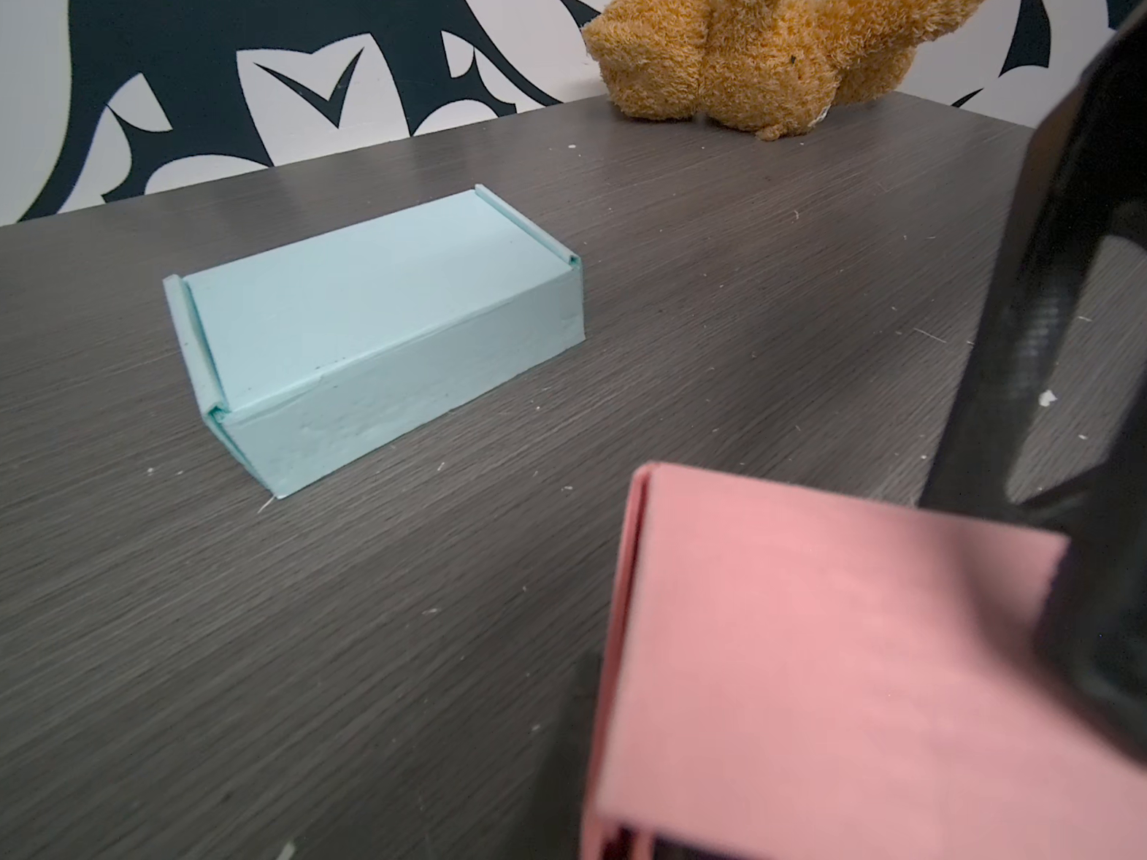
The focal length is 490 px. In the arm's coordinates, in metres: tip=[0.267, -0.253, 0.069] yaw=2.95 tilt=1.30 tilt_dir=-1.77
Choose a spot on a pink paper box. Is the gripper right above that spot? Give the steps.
Pink paper box: at (831, 712)
Where the gripper would land: (617, 772)
Offset right in the picture ≈ 0.021 m
Offset up in the picture ≈ -0.018 m (measured in the arm's xy plane; from this camera angle, the point appears above the landing spot)
Picture right, in the arm's axes = (cos(yaw), sin(yaw)) = (cos(2.95), sin(2.95)) = (-0.982, 0.190)
Picture up, in the arm's axes = (-sin(yaw), cos(yaw)) = (-0.190, -0.982)
Move = offset right * picture right + offset up * picture up = 0.021 * (-0.982, 0.190) + (-0.018) * (-0.190, -0.982) = (-0.017, 0.022) m
Target = tip + move = (0.267, -0.253) + (-0.017, 0.022) = (0.250, -0.231) m
Length of the move = sqrt((-0.017)^2 + 0.022^2) = 0.028 m
Lined up (within 0.02 m)? 0.028 >= 0.02, so no
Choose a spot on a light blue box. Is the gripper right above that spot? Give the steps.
Light blue box: at (350, 332)
Where the gripper would land: (617, 772)
Offset right in the picture ≈ -0.105 m
Offset up in the picture ≈ 0.126 m
Picture right, in the arm's axes = (cos(yaw), sin(yaw)) = (cos(2.95), sin(2.95)) = (-0.982, 0.190)
Picture up, in the arm's axes = (-sin(yaw), cos(yaw)) = (-0.190, -0.982)
Move = offset right * picture right + offset up * picture up = -0.105 * (-0.982, 0.190) + 0.126 * (-0.190, -0.982) = (0.079, -0.144) m
Target = tip + move = (0.267, -0.253) + (0.079, -0.144) = (0.346, -0.397) m
Length of the move = sqrt(0.079^2 + (-0.144)^2) = 0.164 m
Lined up (within 0.02 m)? 0.164 >= 0.02, so no
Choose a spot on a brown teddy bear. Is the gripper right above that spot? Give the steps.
Brown teddy bear: at (753, 55)
Where the gripper would land: (617, 772)
Offset right in the picture ≈ 0.112 m
Offset up in the picture ≈ 0.434 m
Picture right, in the arm's axes = (cos(yaw), sin(yaw)) = (cos(2.95), sin(2.95)) = (-0.982, 0.190)
Picture up, in the arm's axes = (-sin(yaw), cos(yaw)) = (-0.190, -0.982)
Move = offset right * picture right + offset up * picture up = 0.112 * (-0.982, 0.190) + 0.434 * (-0.190, -0.982) = (-0.192, -0.405) m
Target = tip + move = (0.267, -0.253) + (-0.192, -0.405) = (0.075, -0.658) m
Length of the move = sqrt((-0.192)^2 + (-0.405)^2) = 0.448 m
Lined up (within 0.02 m)? 0.448 >= 0.02, so no
